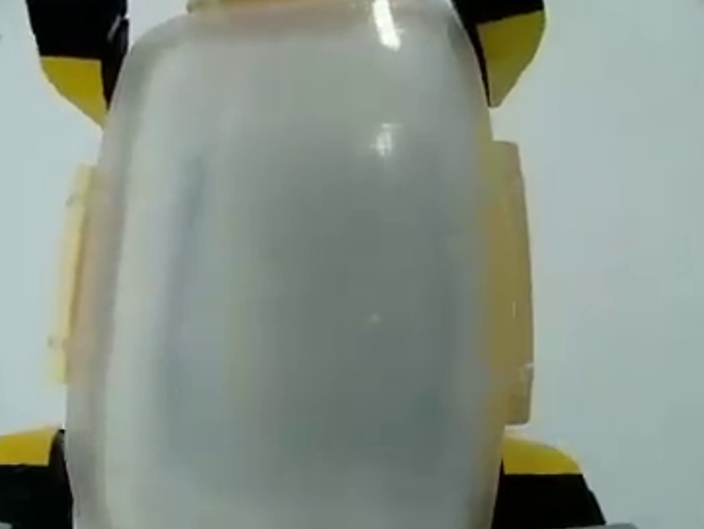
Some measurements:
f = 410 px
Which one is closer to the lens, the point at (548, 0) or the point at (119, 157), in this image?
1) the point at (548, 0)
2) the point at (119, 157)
2
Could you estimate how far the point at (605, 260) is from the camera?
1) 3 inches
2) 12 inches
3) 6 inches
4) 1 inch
3
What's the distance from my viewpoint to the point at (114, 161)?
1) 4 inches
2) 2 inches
1
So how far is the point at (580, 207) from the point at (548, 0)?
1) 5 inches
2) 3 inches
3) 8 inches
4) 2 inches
1
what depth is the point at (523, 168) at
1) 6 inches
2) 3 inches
1
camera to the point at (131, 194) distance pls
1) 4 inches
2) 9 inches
1
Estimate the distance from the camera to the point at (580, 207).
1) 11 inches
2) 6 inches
2
